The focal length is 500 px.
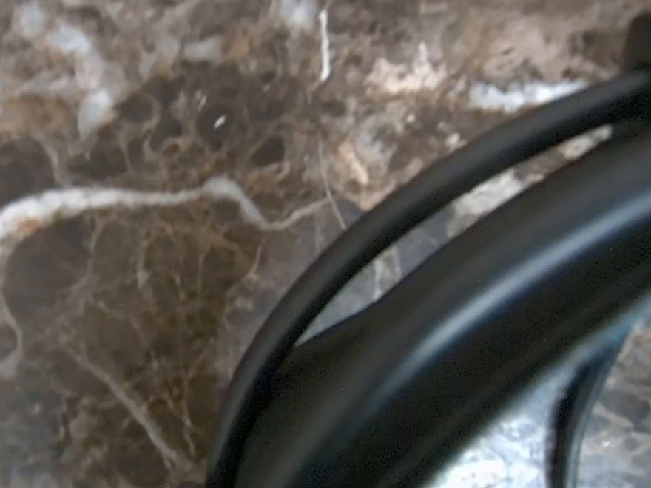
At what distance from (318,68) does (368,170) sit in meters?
0.022

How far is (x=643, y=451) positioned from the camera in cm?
13.4

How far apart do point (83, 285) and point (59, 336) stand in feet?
0.037

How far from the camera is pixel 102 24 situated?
8.8 centimetres

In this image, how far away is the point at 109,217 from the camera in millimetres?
94

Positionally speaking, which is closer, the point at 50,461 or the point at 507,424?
the point at 50,461

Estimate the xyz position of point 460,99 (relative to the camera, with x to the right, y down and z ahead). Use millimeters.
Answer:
(26, -28, 110)

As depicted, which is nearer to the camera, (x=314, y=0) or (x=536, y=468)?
(x=314, y=0)

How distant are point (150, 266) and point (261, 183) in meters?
0.028

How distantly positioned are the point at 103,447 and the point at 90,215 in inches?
1.83

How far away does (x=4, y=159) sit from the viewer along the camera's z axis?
8.7cm

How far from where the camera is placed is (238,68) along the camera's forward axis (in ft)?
0.317

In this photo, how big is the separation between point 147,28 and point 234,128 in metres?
0.025

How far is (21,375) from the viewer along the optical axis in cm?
9.3

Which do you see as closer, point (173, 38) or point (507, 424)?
point (173, 38)

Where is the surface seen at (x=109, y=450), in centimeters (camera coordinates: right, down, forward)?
(-4.6, 4.1, 10.0)

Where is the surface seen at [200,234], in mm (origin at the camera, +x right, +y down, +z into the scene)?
(-26, -2, 99)

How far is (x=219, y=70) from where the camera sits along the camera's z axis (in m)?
0.096

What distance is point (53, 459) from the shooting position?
0.098 meters

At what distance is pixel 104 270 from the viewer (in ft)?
0.312

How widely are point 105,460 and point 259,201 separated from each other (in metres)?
0.061
